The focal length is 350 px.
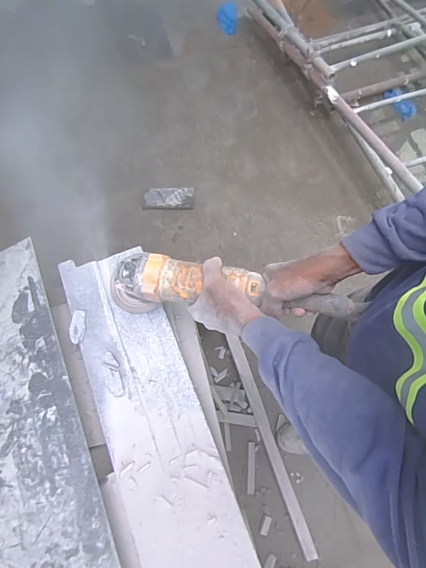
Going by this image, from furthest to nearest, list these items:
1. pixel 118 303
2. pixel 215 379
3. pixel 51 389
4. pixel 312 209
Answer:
pixel 312 209
pixel 215 379
pixel 118 303
pixel 51 389

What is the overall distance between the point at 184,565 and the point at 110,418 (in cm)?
22.2

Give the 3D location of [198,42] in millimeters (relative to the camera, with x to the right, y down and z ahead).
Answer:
(-82, -1395, 1996)

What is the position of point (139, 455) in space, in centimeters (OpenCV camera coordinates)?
(-11.1, 25.8, 51.9)

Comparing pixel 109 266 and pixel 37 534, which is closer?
pixel 37 534

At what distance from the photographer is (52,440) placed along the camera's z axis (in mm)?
513

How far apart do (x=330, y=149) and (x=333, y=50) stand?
51.0 cm

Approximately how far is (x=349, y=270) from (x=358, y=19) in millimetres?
2233

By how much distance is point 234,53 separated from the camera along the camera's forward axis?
199.6 cm

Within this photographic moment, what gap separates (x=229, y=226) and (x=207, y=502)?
1.181 metres

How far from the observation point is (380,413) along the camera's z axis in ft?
1.045

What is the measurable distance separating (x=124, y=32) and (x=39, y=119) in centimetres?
69.6

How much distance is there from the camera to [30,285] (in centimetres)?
59.3

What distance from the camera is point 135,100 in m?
1.830

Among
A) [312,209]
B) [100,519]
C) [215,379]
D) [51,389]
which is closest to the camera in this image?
[100,519]

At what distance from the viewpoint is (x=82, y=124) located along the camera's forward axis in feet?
5.734

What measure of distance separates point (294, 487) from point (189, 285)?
1.006 meters

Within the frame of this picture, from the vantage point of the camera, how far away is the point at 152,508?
1.614ft

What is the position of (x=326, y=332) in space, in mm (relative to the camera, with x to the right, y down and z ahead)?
(247, 104, 751)

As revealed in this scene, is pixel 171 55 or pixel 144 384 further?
pixel 171 55

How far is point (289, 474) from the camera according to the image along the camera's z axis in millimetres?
1188

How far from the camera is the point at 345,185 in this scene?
5.271 ft

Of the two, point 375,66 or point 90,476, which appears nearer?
point 90,476
